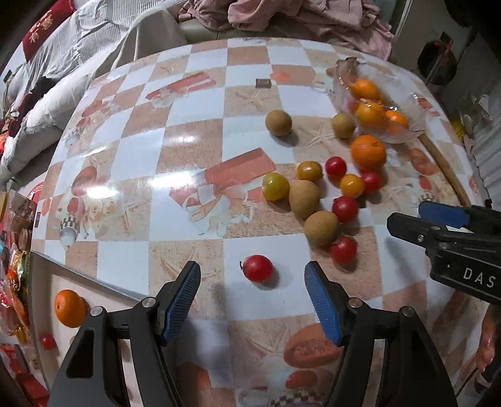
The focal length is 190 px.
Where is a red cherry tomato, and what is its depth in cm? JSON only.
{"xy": [256, 267], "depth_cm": 12.6}
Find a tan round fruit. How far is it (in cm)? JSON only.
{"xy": [321, 226], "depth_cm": 12.7}
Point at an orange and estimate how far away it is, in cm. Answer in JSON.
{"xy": [368, 150], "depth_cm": 14.2}
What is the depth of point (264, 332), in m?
0.125
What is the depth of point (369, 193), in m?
0.158
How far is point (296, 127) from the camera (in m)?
0.182
